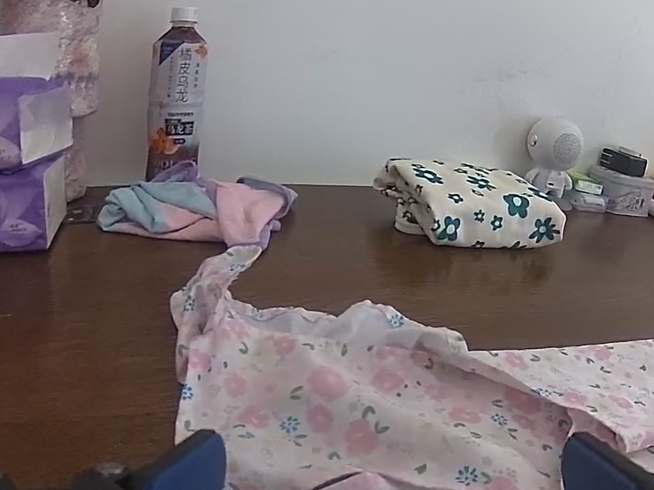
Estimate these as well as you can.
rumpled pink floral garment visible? Yep
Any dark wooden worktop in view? Yep
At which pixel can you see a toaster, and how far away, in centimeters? Not visible
